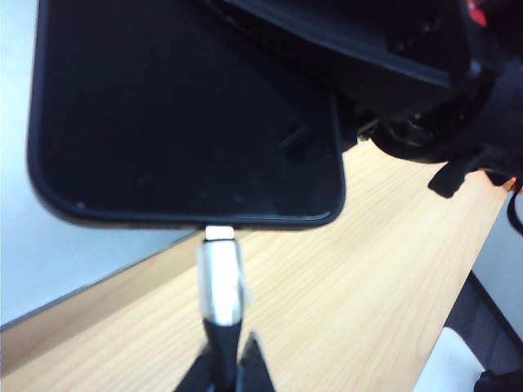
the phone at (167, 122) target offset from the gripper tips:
Left 1 cm, up 5 cm, forward 2 cm.
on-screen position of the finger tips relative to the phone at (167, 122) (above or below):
Below.
